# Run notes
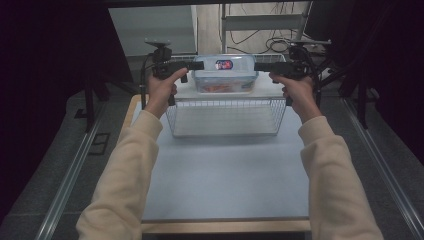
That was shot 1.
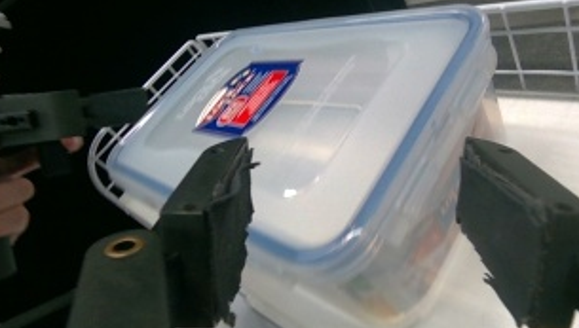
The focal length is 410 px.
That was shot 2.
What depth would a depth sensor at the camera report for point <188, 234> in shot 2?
It's about 2.8 in away.

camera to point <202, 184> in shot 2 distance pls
Maybe 3.2 in.

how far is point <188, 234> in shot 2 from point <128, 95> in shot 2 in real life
Somewhere around 9.6 in.

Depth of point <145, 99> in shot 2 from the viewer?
Approximately 11.5 in.

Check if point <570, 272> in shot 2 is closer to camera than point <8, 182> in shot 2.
yep

